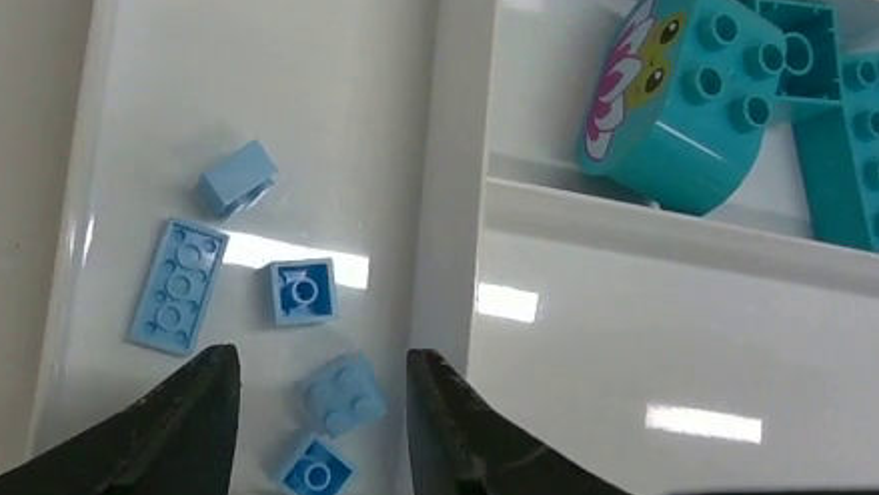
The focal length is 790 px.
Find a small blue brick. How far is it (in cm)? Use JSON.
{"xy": [187, 257], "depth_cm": 19.6}
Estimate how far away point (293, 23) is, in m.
0.212
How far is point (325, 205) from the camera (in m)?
0.210
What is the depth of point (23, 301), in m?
0.187
